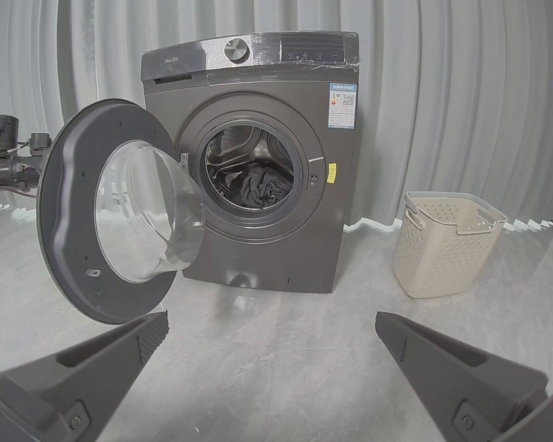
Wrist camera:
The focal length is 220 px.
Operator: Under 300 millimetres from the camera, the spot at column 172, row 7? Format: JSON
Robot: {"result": false}
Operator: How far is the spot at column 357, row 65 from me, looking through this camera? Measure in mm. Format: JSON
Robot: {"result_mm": 432}
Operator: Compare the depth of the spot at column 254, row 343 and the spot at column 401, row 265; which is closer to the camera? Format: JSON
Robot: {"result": "spot at column 254, row 343"}
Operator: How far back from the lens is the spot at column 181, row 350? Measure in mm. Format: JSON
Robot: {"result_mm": 616}
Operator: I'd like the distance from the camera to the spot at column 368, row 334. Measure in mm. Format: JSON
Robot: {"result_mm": 673}
